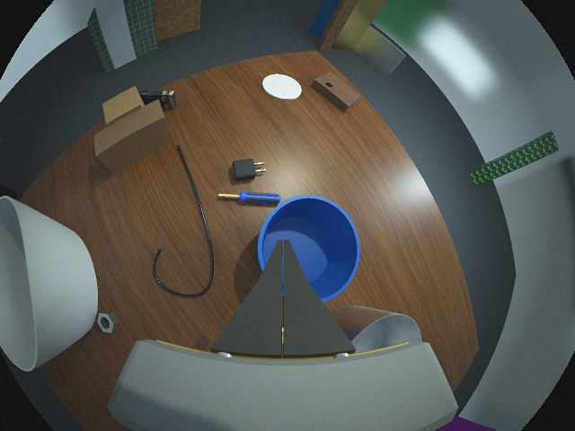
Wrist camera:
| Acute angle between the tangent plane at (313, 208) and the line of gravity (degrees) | 10 deg |
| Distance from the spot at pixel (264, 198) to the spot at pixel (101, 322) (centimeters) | 34.6 cm |
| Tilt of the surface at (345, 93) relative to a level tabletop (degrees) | 0 deg |
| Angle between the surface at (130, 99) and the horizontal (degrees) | 20 deg |
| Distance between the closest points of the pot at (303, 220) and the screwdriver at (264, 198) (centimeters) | 2.0 cm |
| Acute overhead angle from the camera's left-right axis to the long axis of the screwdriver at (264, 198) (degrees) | 1 deg |
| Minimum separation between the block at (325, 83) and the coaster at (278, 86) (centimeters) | 3.2 cm |
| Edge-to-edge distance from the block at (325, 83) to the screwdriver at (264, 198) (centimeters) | 27.9 cm |
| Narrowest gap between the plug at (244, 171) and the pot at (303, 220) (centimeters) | 7.1 cm |
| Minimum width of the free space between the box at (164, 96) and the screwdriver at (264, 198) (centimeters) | 21.1 cm |
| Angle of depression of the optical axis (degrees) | 70 deg |
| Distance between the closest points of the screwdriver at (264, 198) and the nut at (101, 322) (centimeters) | 26.9 cm |
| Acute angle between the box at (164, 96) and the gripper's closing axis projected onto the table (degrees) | 5 deg |
